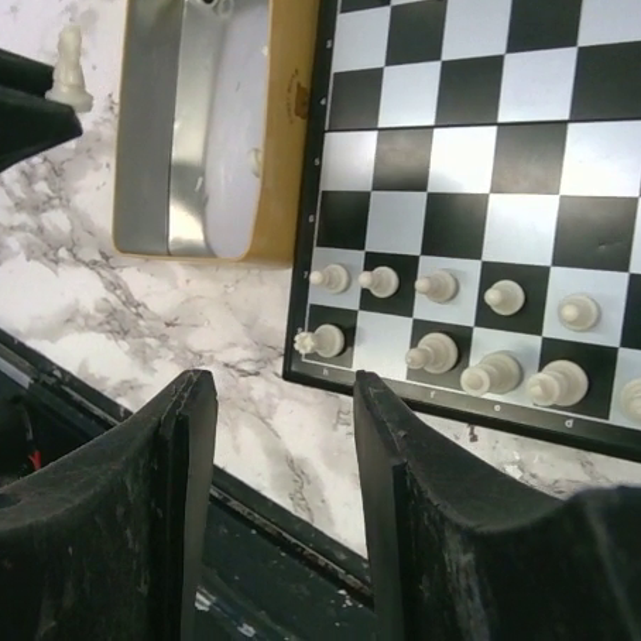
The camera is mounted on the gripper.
Right or left: which way to slide the gripper toward the cream rows located at <493, 373>?
(A) left
(B) right
B
How far in the gripper's pointing direction does the cream rows located at <493, 373> lie beyond the fingertips?
(A) 73mm
(B) 19mm
(C) 37mm
A
